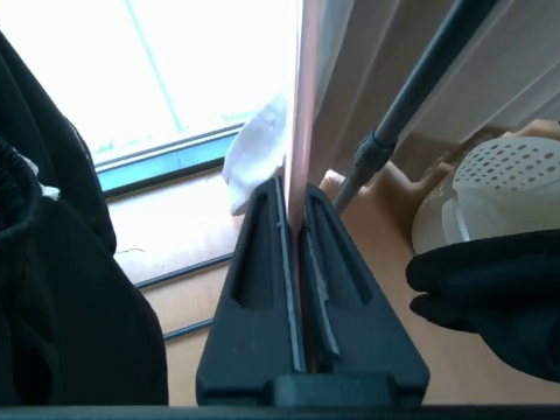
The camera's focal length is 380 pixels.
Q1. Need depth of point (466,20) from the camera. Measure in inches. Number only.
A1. 8.2

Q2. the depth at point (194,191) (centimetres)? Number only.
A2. 121.8

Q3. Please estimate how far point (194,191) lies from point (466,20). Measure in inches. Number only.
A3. 42.4

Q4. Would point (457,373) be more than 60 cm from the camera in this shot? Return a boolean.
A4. True

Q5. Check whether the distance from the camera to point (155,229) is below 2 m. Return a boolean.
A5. True

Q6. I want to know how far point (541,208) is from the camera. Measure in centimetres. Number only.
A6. 109.3

